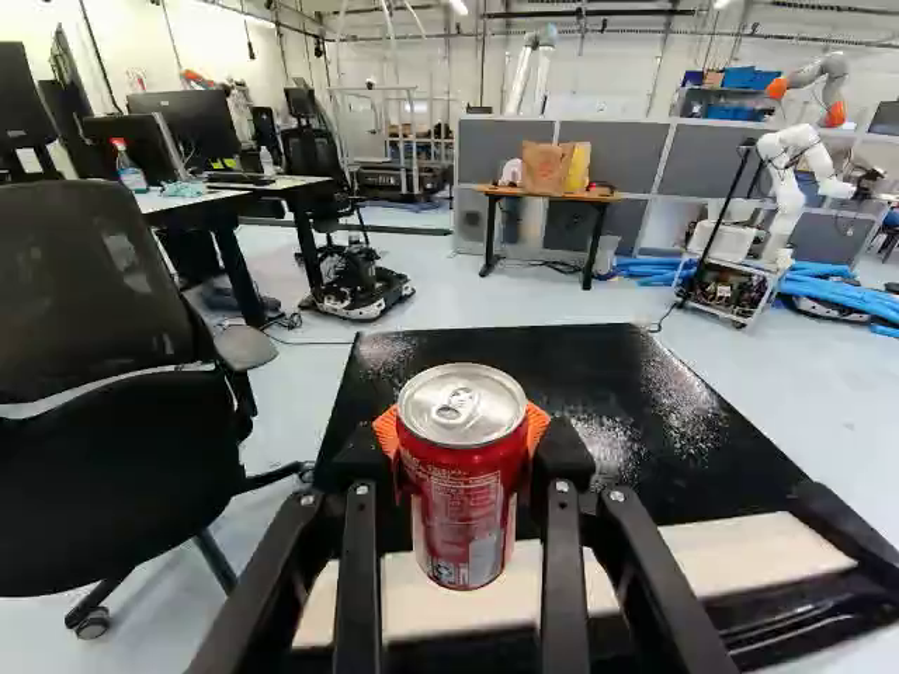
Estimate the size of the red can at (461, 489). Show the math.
Real size ~ 11.1 cm
Edge pixels: (461, 364), (461, 589)
Apparent size = 589 - 364 = 225 px
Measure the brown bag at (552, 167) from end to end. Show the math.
Real size ~ 29.9 cm
Edge pixels: (523, 166), (568, 169)
Apparent size = sqrt((568 - 523)**2 + (169 - 166)**2) = 45 px
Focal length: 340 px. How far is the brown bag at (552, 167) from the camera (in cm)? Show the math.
Depth = focal length * real size / apparent size = 340 * 29.9 / 45 = 225.9 cm
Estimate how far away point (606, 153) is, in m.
2.669
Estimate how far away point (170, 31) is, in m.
5.364
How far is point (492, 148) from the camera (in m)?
2.764
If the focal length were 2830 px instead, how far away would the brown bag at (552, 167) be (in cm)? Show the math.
Depth = focal length * real size / apparent size = 2830 * 29.9 / 45 = 1880.4 cm
